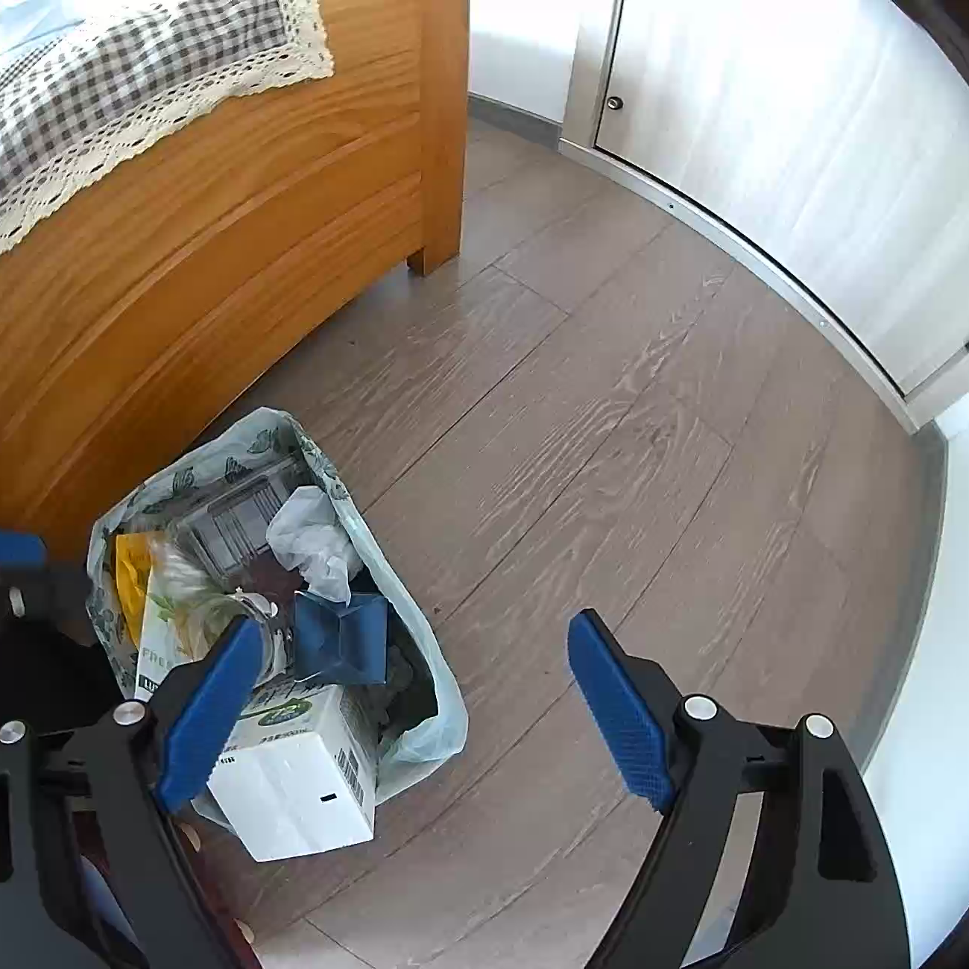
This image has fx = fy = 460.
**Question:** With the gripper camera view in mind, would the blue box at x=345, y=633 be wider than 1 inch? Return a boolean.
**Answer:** True

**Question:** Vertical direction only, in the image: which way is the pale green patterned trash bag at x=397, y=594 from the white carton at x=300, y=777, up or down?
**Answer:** up

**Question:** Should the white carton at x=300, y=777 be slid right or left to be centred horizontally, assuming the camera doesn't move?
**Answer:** right

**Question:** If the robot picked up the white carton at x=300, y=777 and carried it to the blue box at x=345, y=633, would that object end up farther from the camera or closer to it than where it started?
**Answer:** farther

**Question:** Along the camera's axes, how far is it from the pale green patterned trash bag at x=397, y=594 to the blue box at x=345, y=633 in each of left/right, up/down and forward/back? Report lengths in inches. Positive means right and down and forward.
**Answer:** -1.3, 1.2, 0.7

